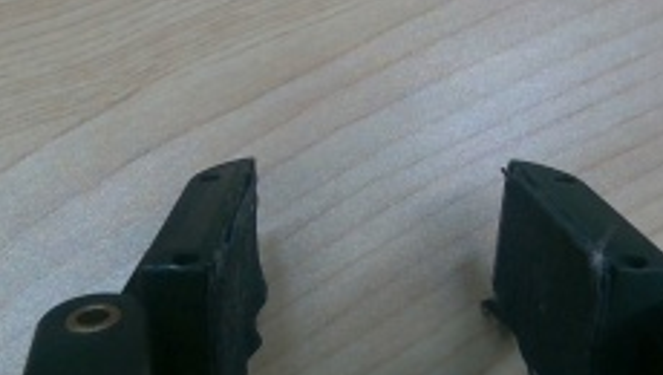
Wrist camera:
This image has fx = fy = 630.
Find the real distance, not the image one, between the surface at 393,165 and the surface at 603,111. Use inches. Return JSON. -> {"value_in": 1.7}
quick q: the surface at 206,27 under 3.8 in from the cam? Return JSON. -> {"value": false}
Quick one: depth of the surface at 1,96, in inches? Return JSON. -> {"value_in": 4.9}
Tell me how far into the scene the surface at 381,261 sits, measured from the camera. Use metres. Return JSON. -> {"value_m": 0.111}
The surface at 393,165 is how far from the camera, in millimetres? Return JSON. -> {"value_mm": 120}
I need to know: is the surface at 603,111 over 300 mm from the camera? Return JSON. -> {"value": false}
